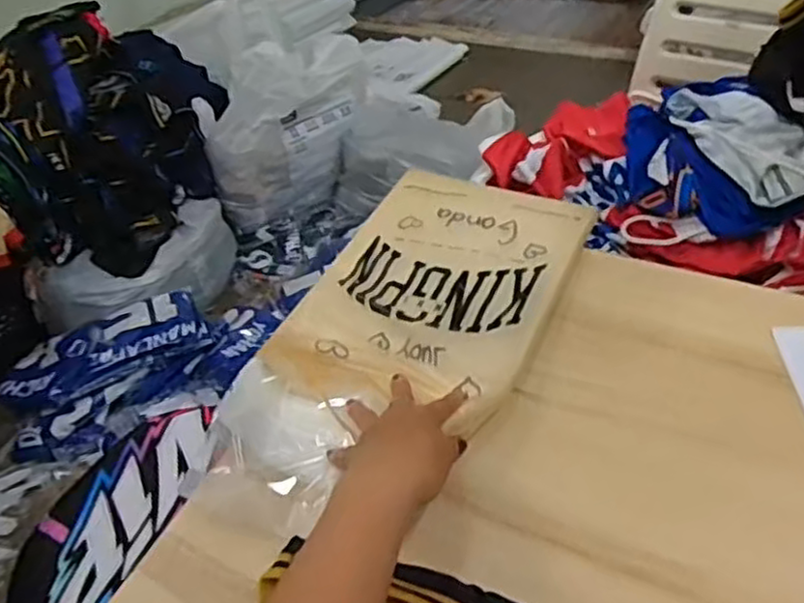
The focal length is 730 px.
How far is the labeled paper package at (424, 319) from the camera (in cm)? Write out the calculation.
Edge pixels: (450, 178), (334, 408)
Actual span ≈ 25.2 cm
Apparent span = √((450 - 334)² + (408 - 178)²) = 258 px
Depth = focal length × actual span / apparent span = 730 × 25.2 / 258 = 71.3 cm
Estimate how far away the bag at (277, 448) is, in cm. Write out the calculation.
Edge pixels: (282, 383), (221, 521)
Actual span ≈ 12.2 cm
Apparent span = √((282 - 221)² + (521 - 383)²) = 151 px
Depth = focal length × actual span / apparent span = 730 × 12.2 / 151 = 59.0 cm
